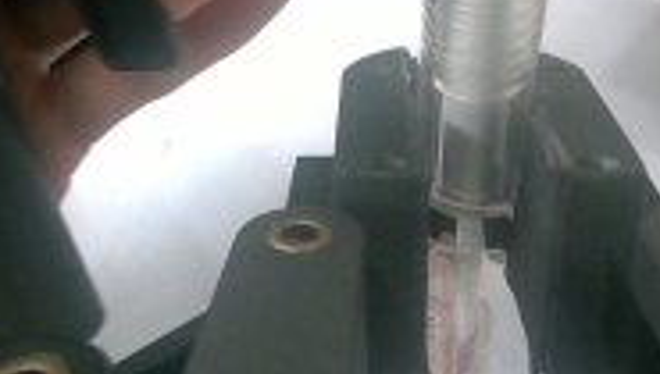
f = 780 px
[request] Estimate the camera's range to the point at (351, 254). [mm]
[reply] 72 mm.
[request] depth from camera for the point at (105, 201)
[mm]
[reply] 343 mm.
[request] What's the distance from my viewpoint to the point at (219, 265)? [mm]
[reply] 260 mm.
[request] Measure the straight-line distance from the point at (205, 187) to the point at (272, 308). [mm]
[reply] 233 mm.
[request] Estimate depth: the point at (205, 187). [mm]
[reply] 295 mm.
